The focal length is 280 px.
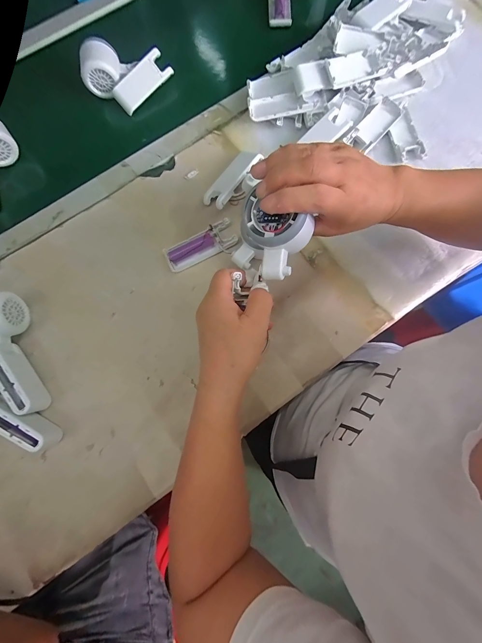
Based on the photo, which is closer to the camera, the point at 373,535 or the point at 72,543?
the point at 373,535

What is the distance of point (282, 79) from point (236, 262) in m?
0.31

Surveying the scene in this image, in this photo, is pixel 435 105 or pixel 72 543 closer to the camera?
pixel 72 543

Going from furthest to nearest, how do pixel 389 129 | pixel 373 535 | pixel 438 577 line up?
pixel 389 129 → pixel 373 535 → pixel 438 577

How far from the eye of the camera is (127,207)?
0.42 m

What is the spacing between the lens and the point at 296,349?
37.7 cm

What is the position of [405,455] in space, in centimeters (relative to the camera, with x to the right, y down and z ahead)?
(12.0, 9.7, 20.1)

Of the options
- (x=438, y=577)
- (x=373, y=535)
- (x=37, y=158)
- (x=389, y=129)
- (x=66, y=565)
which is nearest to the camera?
(x=438, y=577)

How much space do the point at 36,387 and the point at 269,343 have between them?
0.32 meters

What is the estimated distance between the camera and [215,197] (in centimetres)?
41.0

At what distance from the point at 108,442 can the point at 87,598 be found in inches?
11.87

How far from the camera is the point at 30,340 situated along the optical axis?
0.38m

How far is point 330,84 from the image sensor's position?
412 mm

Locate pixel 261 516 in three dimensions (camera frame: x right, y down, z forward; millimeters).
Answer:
(71, 674, 952)

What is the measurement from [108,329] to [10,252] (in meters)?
0.20

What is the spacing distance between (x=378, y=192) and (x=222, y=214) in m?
0.22

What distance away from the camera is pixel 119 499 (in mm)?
342

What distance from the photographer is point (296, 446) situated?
15.33 inches

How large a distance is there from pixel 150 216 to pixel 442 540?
0.46 metres

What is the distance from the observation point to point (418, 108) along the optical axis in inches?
17.34

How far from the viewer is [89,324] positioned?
1.273 ft

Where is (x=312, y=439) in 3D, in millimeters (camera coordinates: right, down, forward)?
(96, 158, 369)
